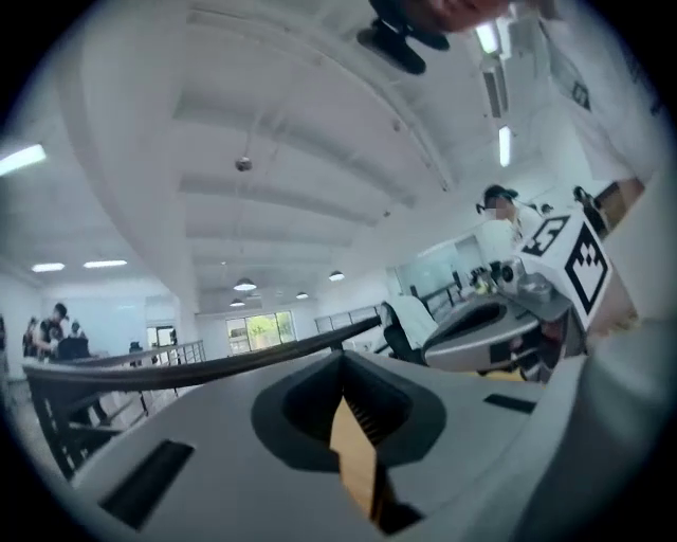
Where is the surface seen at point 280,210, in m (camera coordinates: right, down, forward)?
(-1.285, -1.359, 3.309)

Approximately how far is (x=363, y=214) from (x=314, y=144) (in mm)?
2476

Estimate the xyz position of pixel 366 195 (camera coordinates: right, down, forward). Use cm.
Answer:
(67.2, -182.5, 359.2)

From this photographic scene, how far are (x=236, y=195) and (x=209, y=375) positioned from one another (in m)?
3.144

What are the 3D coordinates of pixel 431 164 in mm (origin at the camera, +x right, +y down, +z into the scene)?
(1837, -2120, 2562)

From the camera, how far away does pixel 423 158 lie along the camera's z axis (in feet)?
7.918

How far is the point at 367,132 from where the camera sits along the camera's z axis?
2052 millimetres

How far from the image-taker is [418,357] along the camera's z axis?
28.61 inches

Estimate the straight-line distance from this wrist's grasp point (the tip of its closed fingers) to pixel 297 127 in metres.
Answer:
2.743

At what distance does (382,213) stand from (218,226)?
14.259 ft

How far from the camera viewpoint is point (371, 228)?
16.902ft

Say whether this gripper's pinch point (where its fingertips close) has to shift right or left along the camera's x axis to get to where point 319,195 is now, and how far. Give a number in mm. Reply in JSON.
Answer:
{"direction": "left", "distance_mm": 415}

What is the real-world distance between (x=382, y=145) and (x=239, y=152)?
2353 millimetres

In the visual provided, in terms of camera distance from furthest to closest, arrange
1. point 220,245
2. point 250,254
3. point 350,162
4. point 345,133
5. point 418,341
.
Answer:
point 250,254, point 220,245, point 350,162, point 345,133, point 418,341

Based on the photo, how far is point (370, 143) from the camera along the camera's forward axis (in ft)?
7.388

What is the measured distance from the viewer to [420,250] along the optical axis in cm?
423.6

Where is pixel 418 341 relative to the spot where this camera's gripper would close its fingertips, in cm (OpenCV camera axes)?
(42.1, 32.6, 65.6)

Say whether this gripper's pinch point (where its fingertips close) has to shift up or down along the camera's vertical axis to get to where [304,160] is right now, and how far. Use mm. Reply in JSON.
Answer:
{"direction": "up", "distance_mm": 1932}

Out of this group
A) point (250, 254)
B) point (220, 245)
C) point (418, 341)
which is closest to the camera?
point (418, 341)

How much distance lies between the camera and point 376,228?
16.777 ft

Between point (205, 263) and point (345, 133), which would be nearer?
point (345, 133)

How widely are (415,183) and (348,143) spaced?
2083 millimetres

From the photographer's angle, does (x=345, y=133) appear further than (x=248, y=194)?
No

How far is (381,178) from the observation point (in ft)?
10.257

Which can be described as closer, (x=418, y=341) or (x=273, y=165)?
(x=418, y=341)

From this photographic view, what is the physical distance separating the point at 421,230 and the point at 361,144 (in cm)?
290.0

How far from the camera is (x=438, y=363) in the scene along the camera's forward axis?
0.119m
